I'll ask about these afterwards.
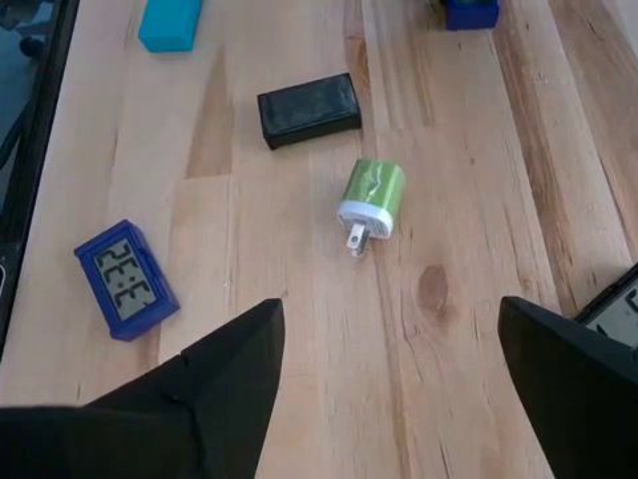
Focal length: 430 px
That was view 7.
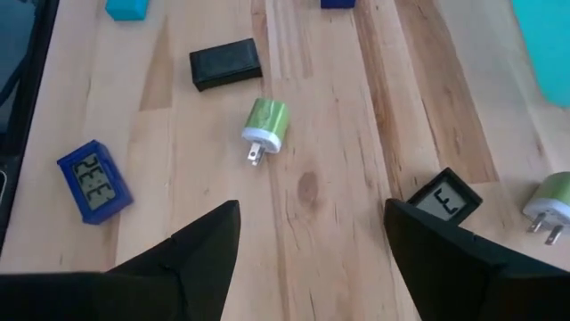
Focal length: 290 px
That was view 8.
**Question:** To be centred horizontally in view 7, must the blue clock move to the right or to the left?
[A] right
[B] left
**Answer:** A

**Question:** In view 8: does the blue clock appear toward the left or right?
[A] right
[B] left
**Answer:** B

